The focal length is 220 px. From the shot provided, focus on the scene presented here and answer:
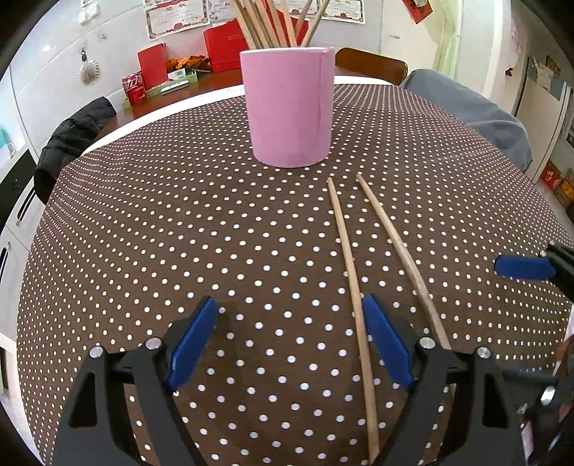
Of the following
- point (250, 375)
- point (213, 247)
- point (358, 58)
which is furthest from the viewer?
point (358, 58)

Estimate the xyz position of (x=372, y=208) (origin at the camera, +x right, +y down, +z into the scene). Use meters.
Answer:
(0.068, -0.026, 0.169)

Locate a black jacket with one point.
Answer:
(71, 136)

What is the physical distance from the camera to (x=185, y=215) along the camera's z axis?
168 mm

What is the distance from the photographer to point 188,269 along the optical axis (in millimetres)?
139

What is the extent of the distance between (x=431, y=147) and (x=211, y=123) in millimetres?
320

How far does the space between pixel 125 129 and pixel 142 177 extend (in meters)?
0.272

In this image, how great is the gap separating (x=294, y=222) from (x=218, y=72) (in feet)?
2.771

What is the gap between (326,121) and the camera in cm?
17.7

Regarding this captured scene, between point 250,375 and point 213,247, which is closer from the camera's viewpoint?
point 250,375

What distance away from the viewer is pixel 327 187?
0.184 metres

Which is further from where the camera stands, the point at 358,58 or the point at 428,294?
the point at 358,58

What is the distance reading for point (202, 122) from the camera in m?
0.284

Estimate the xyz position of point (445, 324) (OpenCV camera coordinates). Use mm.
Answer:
(101, 55, 109)

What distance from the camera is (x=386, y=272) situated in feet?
0.439

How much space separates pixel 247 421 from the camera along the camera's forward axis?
0.084 m

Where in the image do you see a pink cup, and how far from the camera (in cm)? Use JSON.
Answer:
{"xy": [287, 108], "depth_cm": 15.2}

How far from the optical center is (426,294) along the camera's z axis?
0.119 m

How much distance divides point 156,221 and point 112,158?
0.223 m
